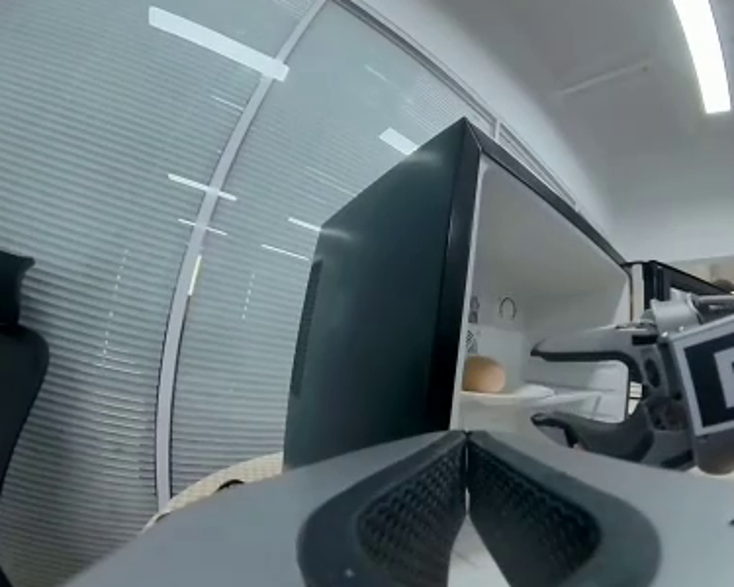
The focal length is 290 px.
Tell me the distance between the camera and point (423, 71).
1. 1230mm
2. 10032mm
3. 2476mm
4. 4984mm
1.
Tell me the distance between the camera and point (607, 376).
1. 250mm
2. 124mm
3. 176mm
4. 354mm
4.
Tell me the distance between the camera and point (601, 116).
1. 4277mm
2. 1996mm
2.
Tell me the distance between the camera and point (413, 145).
1. 1713mm
2. 1170mm
2.
Tell me the distance between the camera and point (367, 472).
1. 80mm
2. 123mm
3. 188mm
1.
Tell me the distance between the camera and point (323, 75).
1. 976mm
2. 1850mm
1.
